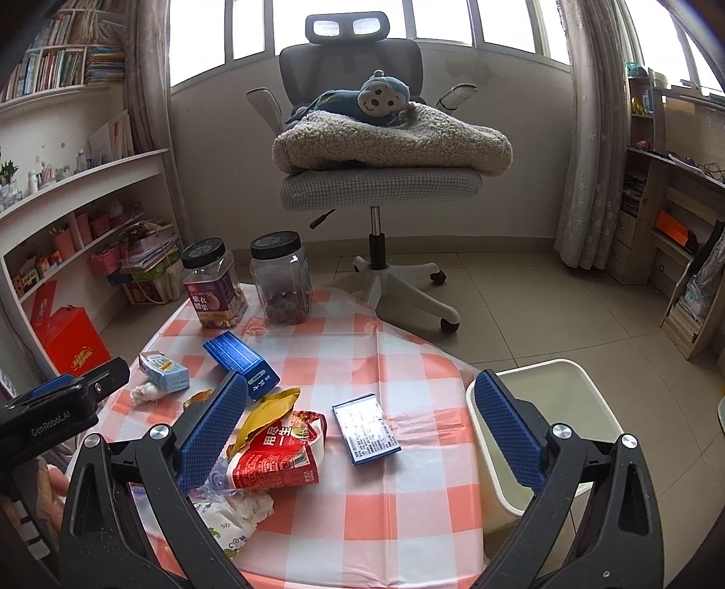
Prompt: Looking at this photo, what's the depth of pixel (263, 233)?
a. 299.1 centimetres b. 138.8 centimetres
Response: b

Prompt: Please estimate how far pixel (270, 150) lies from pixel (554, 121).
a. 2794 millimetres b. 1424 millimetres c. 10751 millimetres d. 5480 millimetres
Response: b

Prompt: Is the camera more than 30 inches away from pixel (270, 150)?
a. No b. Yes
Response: b

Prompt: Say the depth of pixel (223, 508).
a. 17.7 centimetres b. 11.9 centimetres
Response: a

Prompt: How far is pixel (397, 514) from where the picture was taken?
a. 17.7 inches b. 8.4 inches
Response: b

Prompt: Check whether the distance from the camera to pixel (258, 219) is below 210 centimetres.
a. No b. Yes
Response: b

